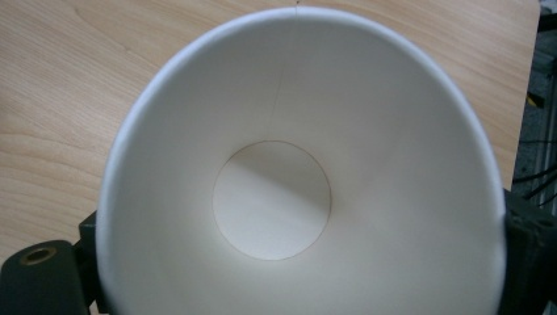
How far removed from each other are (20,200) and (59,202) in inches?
0.93

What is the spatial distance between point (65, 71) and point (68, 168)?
7.6 centimetres

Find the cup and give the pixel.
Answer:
(289, 177)

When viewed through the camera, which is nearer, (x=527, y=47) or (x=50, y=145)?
(x=50, y=145)

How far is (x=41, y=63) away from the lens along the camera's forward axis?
8.22 inches

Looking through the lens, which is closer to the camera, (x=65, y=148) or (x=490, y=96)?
(x=65, y=148)

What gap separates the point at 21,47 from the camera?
0.693 ft

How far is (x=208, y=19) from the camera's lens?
0.235 m

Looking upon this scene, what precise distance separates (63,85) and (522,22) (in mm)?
400

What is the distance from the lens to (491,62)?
25.1cm

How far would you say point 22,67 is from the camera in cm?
20.6

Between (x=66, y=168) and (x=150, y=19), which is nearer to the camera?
(x=66, y=168)

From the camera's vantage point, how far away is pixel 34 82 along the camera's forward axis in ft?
0.668

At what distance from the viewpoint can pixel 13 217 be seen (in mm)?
175

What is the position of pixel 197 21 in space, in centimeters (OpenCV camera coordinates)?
(-6.6, -11.2, 23.4)

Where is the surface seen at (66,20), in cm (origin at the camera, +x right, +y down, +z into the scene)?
(-16.6, -10.7, 22.2)

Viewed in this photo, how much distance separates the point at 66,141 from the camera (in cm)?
19.3

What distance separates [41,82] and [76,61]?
2.8 cm
